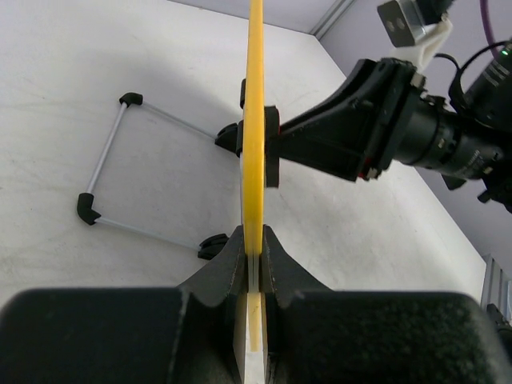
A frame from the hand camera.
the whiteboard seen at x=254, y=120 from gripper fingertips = 0.070 meters
